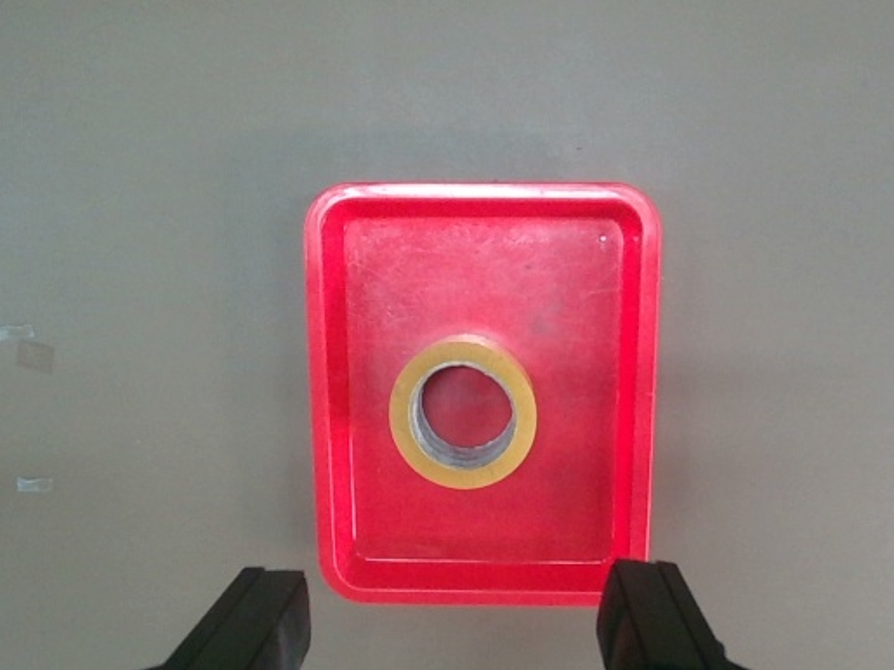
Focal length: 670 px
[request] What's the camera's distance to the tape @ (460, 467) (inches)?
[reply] roughly 20.2 in
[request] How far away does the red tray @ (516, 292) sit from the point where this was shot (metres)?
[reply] roughly 0.534 m
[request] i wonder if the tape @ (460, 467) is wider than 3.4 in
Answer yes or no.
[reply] yes
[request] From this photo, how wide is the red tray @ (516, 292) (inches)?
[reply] roughly 10.5 in
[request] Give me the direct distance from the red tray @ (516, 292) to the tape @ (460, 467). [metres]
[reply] roughly 0.144 m
